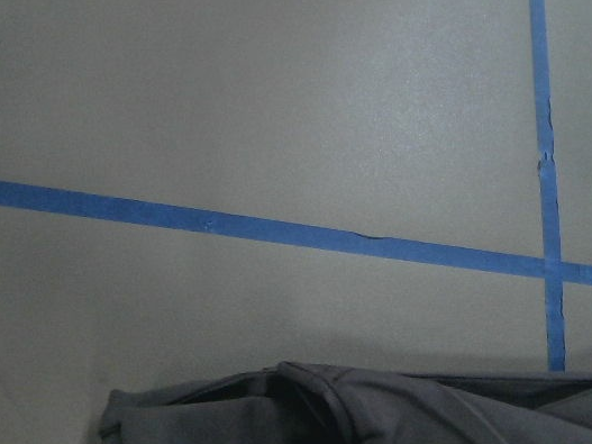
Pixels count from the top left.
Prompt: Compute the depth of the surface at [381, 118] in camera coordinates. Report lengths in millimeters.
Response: The camera is 256 millimeters from the surface at [381, 118].

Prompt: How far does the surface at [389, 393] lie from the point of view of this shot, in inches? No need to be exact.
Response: Its depth is about 8 inches.

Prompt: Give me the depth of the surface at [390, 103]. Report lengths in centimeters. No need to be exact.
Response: 26 centimeters or so.

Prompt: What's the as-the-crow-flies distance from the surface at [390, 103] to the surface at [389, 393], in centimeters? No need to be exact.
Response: approx 14 centimeters

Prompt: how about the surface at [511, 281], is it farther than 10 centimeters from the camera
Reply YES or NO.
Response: YES

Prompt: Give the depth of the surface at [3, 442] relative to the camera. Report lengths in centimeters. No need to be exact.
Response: The camera is 19 centimeters from the surface at [3, 442].

